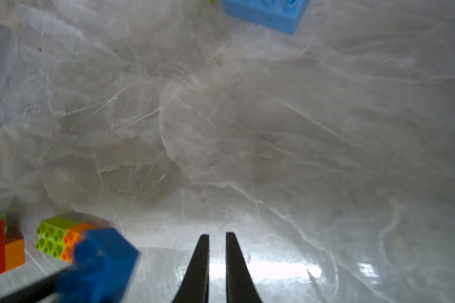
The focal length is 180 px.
TCP to the orange brick at pixel (14,244) along tool axis: 9.7 centimeters
claw alignment to the orange brick at pixel (14,244): left 27.5 centimeters and down 14.0 centimeters
alignment offset from the gripper axis to the blue brick at pixel (95,282): left 5.7 centimeters and down 0.8 centimeters
